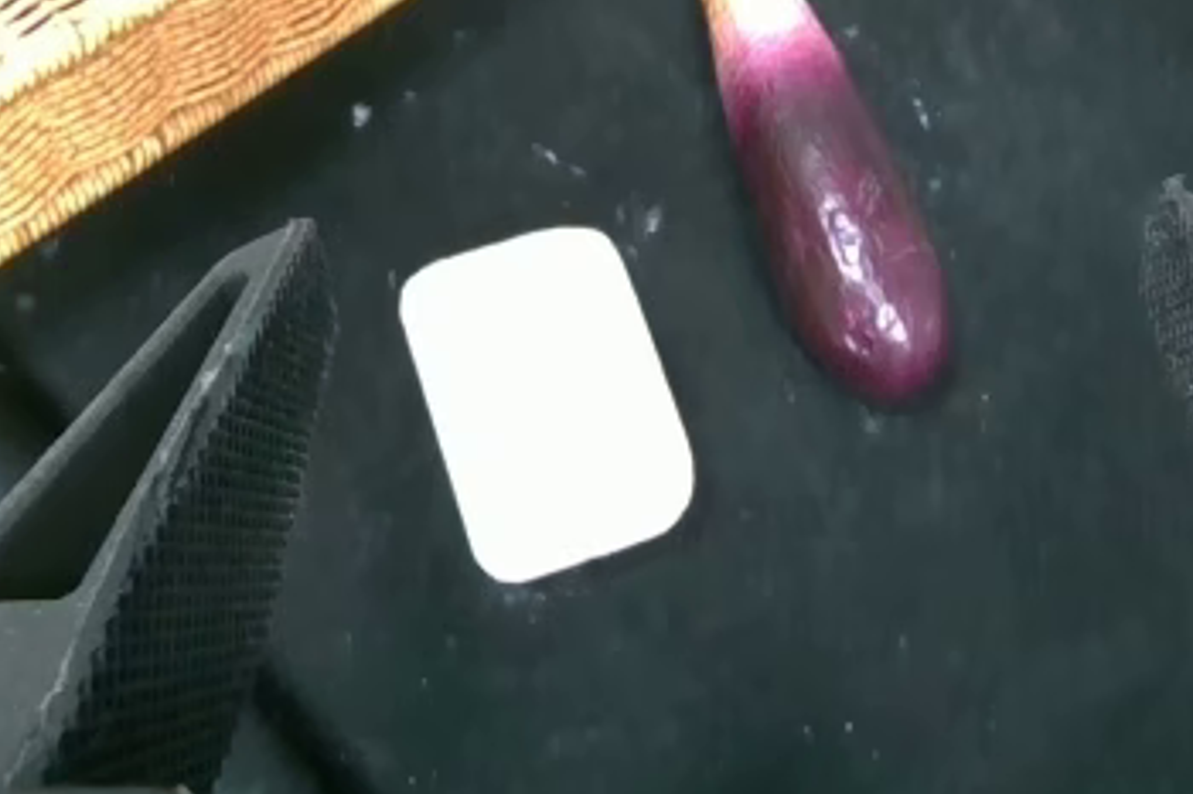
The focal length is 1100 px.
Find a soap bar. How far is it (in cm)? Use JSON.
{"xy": [557, 424], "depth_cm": 27.9}
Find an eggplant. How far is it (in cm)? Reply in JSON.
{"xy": [853, 260], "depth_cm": 29.8}
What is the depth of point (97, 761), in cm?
6.8
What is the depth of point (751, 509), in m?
0.30
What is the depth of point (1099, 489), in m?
0.32
